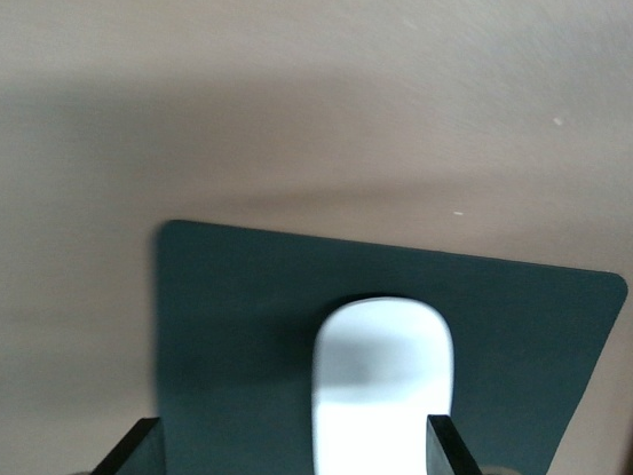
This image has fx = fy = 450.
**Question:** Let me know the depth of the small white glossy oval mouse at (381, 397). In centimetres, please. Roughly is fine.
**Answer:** 19 cm.

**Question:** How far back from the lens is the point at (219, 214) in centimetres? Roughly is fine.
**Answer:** 18 cm.

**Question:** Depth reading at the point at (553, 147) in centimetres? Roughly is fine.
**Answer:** 17 cm.

